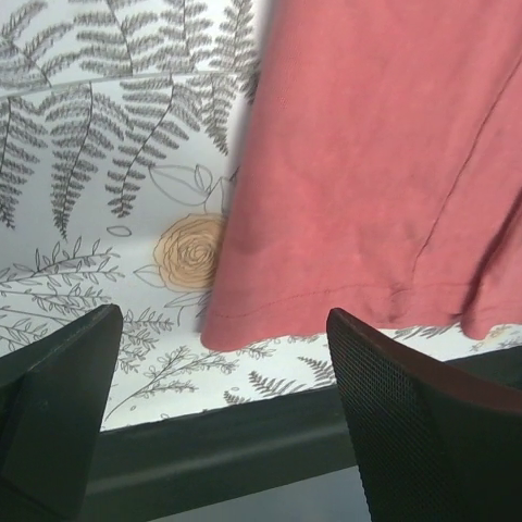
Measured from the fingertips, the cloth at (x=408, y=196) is eleven centimetres away.
